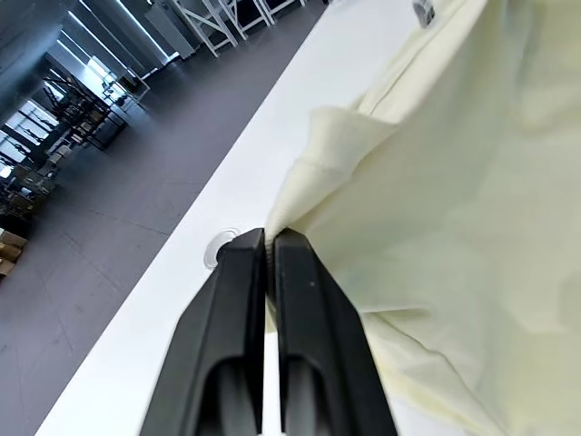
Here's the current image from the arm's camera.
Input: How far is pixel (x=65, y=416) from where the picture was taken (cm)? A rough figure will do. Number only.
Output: 32
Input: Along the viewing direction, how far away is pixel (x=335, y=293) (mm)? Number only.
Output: 65
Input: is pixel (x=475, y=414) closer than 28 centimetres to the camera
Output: Yes.
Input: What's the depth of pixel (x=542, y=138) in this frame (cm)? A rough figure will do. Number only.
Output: 19
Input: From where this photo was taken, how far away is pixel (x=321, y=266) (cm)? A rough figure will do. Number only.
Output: 7
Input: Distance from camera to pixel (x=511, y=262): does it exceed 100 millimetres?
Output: Yes.
